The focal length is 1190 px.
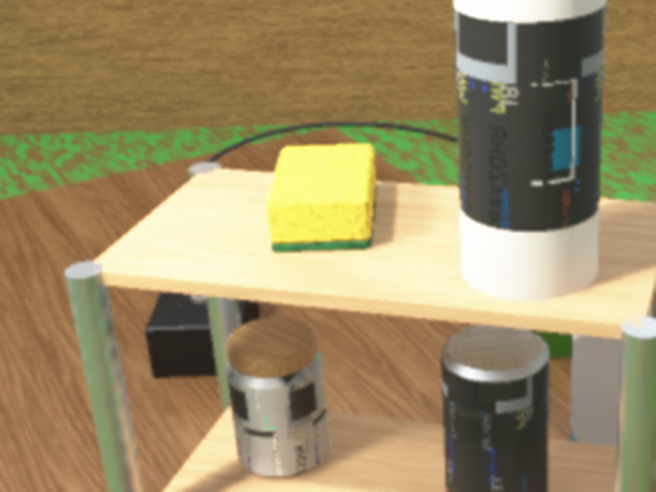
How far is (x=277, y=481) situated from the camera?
0.814m

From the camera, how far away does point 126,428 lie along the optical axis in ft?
2.428

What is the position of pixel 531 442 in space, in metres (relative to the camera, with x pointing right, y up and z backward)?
(0.123, -0.119, -0.711)

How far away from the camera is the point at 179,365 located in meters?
1.322

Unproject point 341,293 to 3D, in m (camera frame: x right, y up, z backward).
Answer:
(0.008, -0.026, -0.650)

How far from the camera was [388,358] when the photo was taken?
133.0cm

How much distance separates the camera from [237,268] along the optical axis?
68.9cm

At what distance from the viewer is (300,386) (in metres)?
0.785

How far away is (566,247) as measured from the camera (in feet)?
2.018

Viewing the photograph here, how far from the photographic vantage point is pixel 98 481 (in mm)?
1167

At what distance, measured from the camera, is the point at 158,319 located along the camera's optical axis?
1.322 meters
